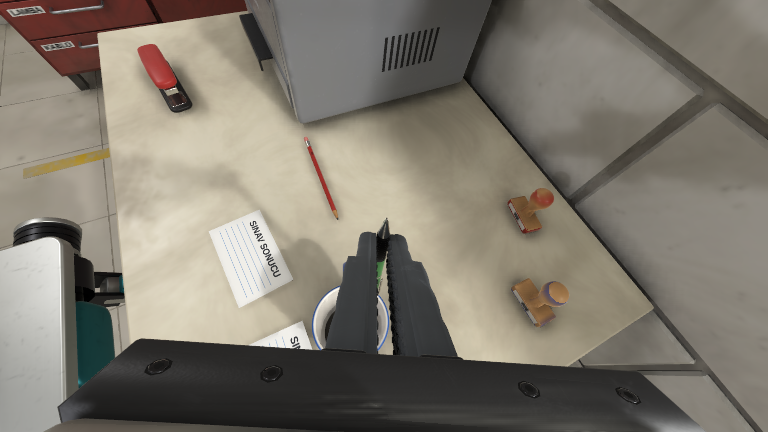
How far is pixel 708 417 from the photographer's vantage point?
0.451 m

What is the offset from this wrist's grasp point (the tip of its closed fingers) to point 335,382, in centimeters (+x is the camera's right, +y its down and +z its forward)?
(-0.9, 1.3, -14.3)

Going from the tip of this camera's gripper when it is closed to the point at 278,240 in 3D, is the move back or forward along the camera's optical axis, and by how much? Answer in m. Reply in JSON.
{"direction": "forward", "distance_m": 0.231}

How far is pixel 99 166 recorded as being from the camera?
133.6 cm

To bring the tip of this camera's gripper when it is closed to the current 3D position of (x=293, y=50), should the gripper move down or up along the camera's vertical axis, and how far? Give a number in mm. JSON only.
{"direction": "up", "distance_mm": 256}

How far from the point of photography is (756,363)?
376 millimetres

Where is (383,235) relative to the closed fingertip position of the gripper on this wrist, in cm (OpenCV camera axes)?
(0.1, -1.1, -1.5)

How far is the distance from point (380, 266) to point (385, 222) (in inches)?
2.25

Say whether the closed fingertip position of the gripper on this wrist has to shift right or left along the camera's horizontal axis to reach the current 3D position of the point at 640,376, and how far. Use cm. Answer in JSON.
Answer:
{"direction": "right", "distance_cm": 6.8}

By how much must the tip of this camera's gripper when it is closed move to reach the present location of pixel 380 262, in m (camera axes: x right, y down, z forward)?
(-0.001, 0.012, 0.015)

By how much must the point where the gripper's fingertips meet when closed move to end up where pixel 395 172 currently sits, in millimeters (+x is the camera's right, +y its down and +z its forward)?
(22, -100, 308)

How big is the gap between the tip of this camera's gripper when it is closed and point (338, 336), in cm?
11.4

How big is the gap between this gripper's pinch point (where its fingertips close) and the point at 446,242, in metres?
0.275

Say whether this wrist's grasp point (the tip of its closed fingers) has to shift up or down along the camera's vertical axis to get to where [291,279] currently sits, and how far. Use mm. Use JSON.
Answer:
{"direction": "down", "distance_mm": 65}

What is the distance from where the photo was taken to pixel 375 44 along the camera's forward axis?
0.463 metres

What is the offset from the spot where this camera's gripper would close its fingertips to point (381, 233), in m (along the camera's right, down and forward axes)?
(0.000, -0.012, -0.016)

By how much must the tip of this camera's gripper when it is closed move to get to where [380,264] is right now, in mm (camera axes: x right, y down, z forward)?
(-1, 14, 18)

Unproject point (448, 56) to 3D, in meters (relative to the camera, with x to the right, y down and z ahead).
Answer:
(0.121, -0.299, 0.552)
